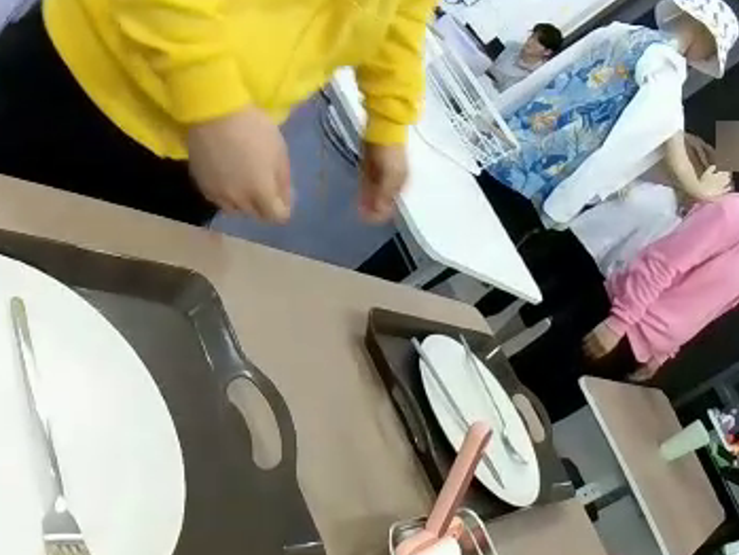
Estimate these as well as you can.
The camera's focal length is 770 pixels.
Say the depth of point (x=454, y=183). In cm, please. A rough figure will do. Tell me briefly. The depth of point (x=454, y=183) is 172 cm.
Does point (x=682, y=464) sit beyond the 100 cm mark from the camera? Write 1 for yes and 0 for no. 1
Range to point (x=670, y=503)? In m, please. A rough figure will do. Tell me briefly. The range from the camera to point (x=670, y=503) is 2.09 m.
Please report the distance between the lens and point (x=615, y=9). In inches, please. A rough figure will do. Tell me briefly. The distance from the camera to point (x=615, y=9) is 166 in.
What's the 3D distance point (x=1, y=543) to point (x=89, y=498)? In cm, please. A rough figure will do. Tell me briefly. The vector from point (x=1, y=543) to point (x=89, y=498) has a length of 8 cm.
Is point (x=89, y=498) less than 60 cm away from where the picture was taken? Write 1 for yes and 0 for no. 1
